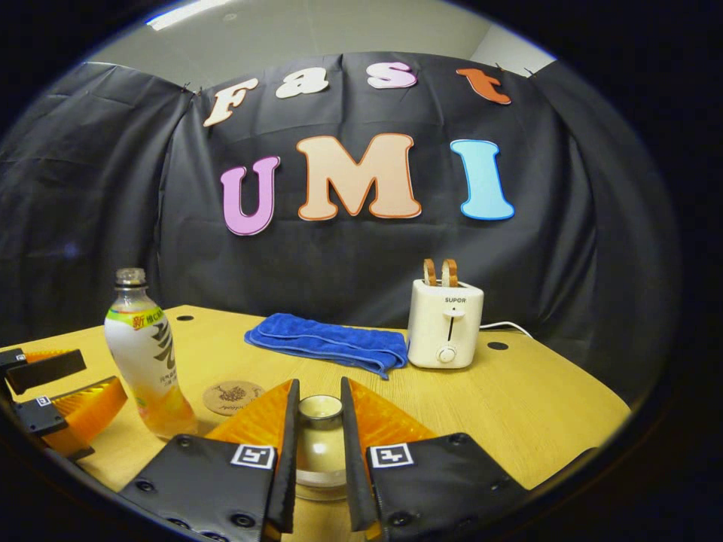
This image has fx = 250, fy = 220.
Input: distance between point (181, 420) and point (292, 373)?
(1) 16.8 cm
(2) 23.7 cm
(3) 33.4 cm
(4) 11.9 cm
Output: (2)
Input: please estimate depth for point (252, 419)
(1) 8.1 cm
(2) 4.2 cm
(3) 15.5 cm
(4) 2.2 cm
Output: (1)
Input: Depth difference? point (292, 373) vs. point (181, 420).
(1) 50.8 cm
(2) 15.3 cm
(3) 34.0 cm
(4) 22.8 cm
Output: (4)
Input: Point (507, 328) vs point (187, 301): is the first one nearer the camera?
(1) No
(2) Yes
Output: (2)
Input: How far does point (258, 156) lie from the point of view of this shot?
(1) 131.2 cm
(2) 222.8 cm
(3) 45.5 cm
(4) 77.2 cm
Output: (4)
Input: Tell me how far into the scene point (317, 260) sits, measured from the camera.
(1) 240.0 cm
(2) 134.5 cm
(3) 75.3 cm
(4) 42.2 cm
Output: (3)
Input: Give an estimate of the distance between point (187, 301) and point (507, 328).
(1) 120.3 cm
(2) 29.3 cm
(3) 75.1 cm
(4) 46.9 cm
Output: (1)
